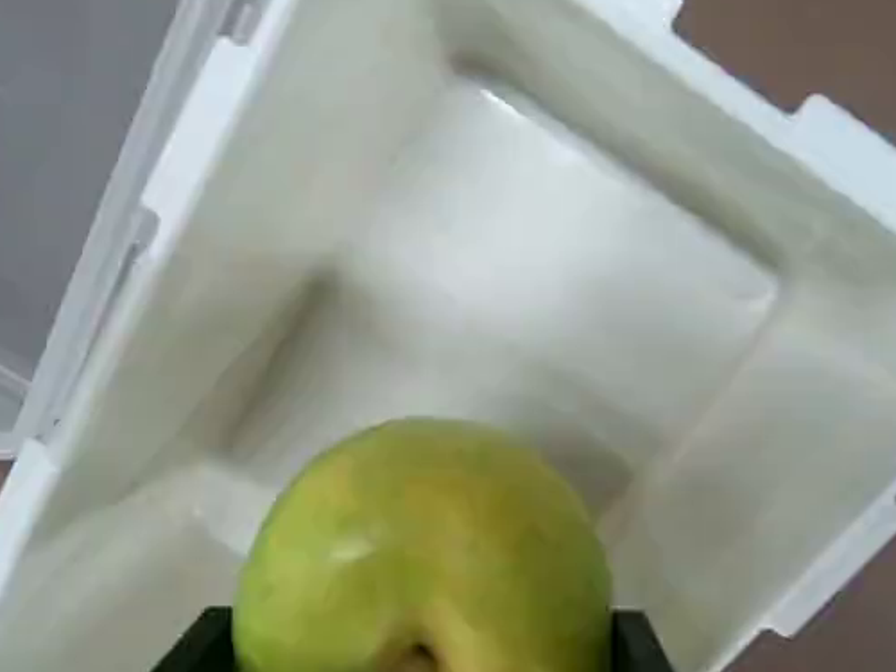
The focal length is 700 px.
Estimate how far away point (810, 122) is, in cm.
11.8
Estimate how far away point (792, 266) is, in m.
0.204
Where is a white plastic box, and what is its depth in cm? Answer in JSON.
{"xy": [891, 321], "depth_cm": 15.3}
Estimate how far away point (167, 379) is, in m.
0.176
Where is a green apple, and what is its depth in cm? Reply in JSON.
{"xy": [420, 610], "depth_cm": 11.9}
